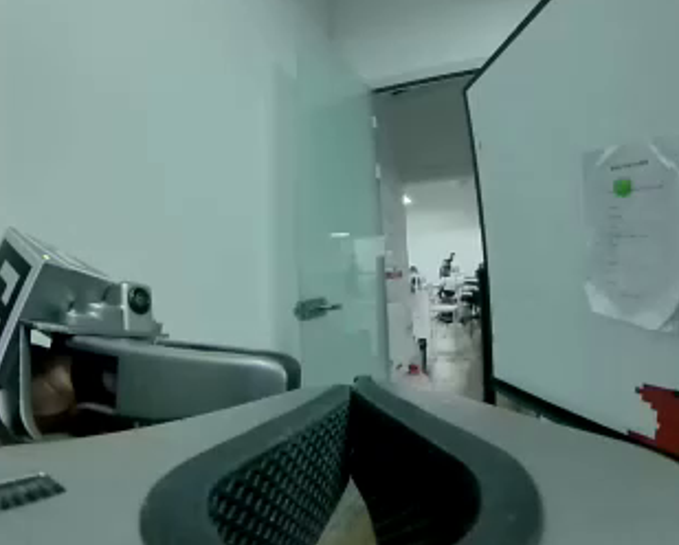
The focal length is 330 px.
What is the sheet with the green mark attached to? The whiteboard on the right
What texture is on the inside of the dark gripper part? A mesh-like grid texture
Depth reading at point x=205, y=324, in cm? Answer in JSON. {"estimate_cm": 110.5}
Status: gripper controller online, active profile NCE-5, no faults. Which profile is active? NCE-5
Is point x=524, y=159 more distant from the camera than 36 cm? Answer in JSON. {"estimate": true}
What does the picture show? A wide-angle view over a grey surface with dark, mesh-textured gripper parts in front, a grey device at left, a whiteboard at right and an open glass door leading to a bright room.
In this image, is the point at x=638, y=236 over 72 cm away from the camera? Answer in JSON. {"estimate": false}
